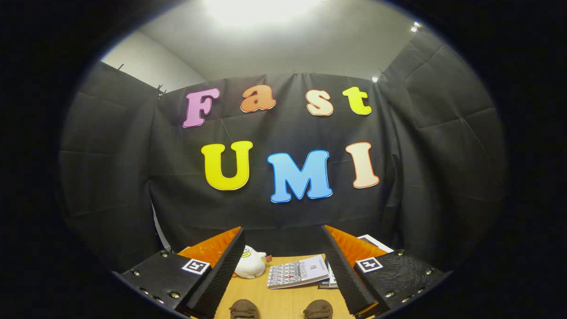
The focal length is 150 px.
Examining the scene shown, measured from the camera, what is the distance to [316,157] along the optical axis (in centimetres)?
84.2

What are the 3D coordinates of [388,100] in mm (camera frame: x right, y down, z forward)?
(752, -505, 834)

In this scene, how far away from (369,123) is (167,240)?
182.9cm

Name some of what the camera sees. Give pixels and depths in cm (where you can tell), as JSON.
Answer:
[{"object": "wooden table", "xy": [283, 303]}, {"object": "plush toy", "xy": [251, 263], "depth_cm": 47.5}]

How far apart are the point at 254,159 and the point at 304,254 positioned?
2.299 ft

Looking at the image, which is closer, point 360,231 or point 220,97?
point 360,231

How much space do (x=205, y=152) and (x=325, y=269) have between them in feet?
3.165

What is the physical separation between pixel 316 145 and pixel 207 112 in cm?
78.5

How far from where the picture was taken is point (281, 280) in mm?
399

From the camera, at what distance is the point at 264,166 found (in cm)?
85.1

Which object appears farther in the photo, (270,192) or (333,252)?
(270,192)

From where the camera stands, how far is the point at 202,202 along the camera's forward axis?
32.15 inches

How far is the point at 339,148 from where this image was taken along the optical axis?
85.0 centimetres

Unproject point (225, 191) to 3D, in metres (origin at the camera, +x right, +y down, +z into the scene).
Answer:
(-0.338, 0.208, 0.830)

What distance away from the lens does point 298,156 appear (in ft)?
2.797

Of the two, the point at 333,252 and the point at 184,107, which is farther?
the point at 184,107

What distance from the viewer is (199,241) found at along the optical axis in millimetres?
755

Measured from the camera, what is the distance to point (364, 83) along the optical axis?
0.962 meters
